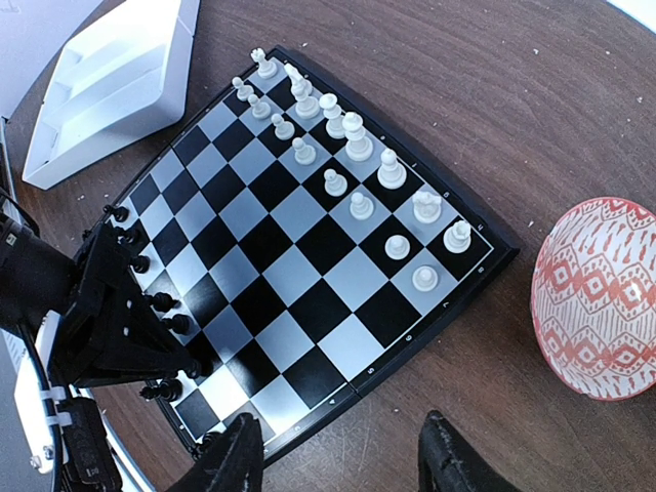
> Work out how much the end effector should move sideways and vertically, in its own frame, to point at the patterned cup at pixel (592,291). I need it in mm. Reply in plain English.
Shift 176mm right and 20mm down.
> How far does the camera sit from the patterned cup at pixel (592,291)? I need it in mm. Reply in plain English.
192mm from the camera.
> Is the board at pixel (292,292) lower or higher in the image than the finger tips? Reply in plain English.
In the image, the board at pixel (292,292) appears higher than the finger tips.
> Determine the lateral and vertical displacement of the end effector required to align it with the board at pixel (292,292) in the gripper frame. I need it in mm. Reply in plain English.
It's 30mm left and 37mm down.
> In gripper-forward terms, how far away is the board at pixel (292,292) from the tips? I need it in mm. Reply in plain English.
About 138mm, forward only.
